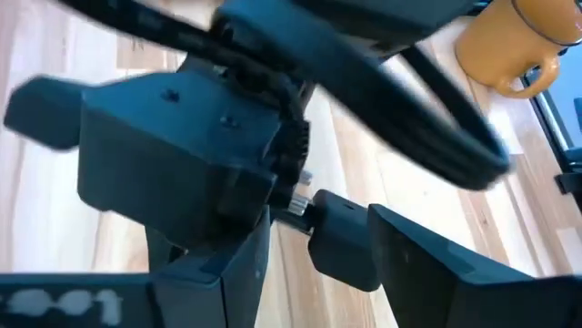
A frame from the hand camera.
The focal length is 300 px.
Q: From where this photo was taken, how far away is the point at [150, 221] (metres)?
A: about 0.087m
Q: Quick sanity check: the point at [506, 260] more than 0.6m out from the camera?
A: no
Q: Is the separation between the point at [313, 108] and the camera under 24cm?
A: no
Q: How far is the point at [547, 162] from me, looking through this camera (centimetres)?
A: about 36.8cm
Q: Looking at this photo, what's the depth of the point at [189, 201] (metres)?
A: about 0.082m
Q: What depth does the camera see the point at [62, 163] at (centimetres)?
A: about 24.4cm
